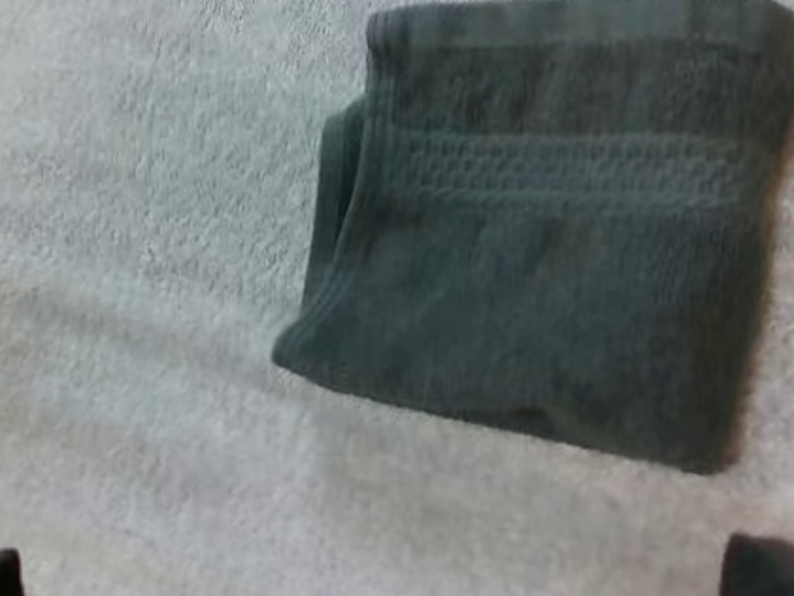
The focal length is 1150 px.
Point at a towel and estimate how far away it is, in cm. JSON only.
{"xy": [538, 255], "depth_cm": 38.5}
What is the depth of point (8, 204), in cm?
51.6
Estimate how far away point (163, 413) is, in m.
0.447
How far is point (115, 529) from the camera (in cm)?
44.4
